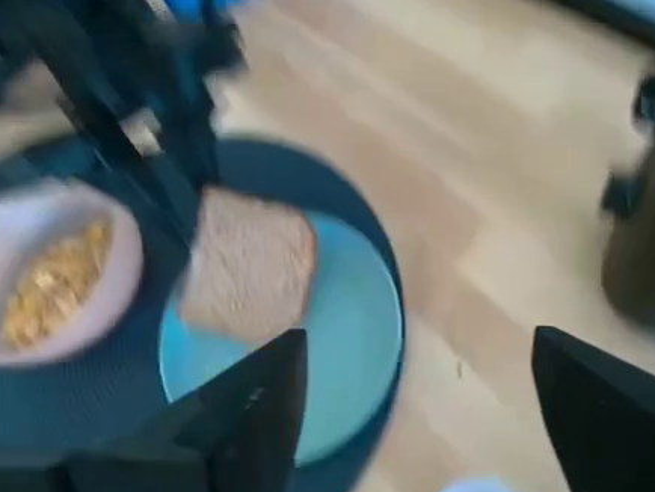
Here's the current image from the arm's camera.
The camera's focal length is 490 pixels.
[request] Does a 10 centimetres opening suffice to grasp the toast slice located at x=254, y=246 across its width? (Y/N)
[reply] Y.
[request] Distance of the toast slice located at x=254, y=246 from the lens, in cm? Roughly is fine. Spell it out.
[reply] Thirty-six centimetres.
